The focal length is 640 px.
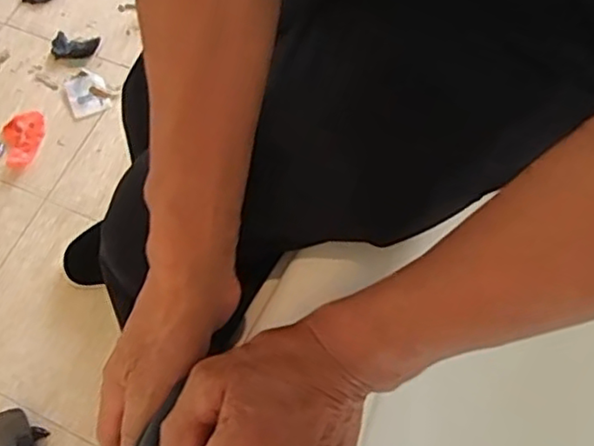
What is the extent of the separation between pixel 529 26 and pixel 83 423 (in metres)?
0.756

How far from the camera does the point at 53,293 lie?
0.946m

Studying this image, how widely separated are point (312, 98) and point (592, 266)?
19.5cm

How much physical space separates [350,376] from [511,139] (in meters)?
0.155

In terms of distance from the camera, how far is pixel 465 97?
363 mm

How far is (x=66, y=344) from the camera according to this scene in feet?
2.976

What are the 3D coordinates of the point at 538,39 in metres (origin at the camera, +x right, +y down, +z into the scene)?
(0.126, -0.097, 0.349)

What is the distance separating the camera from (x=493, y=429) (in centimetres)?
98.0

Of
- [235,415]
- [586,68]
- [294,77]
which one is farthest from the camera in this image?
[294,77]

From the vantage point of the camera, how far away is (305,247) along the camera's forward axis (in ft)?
1.314

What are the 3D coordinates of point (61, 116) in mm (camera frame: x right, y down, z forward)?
(-421, -189, 1099)

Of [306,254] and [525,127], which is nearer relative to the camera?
[525,127]

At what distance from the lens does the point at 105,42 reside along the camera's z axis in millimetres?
1175

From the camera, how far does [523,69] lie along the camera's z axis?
13.91 inches

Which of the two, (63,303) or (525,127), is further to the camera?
(63,303)

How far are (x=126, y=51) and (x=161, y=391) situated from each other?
0.971m

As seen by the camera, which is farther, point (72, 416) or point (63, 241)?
point (63, 241)

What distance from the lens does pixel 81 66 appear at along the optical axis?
1.138 meters

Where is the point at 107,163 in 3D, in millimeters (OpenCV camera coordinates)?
(-323, -102, 1056)

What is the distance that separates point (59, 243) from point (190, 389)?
743mm

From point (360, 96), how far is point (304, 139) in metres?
0.041

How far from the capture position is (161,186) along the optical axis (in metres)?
0.318

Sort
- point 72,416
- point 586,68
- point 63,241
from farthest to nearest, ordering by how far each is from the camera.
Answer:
point 63,241, point 72,416, point 586,68
